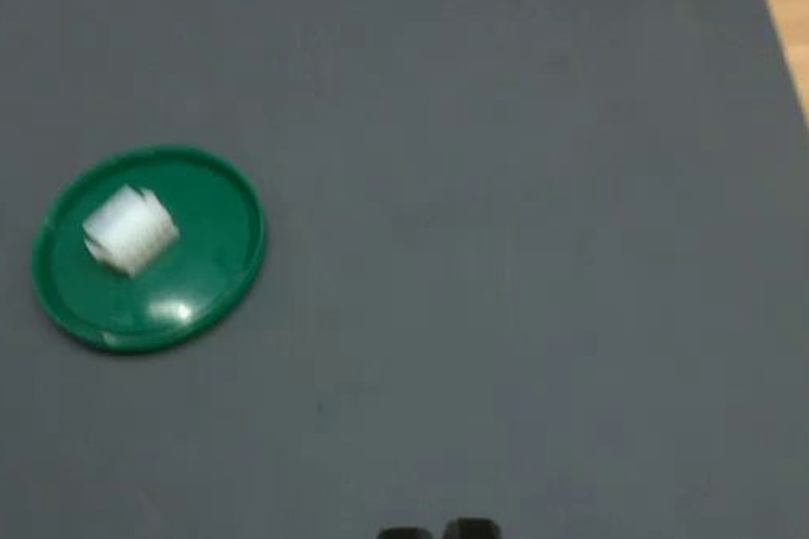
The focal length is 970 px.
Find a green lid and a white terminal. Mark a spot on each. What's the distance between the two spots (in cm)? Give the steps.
Green lid: at (151, 310), depth ≈ 35.7 cm
White terminal: at (129, 230), depth ≈ 35.8 cm
Offset in the image plane ≈ 3.0 cm
Depth offset = 35.8 - 35.7 = 0.1 cm
Straight-line distance = sqrt(offset in the image plane^2 + depth offset^2) = sqrt(3.0^2 + 0.1^2) = 3.0 cm
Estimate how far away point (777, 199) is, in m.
0.351
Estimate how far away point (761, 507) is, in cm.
30.0
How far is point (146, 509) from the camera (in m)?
0.324
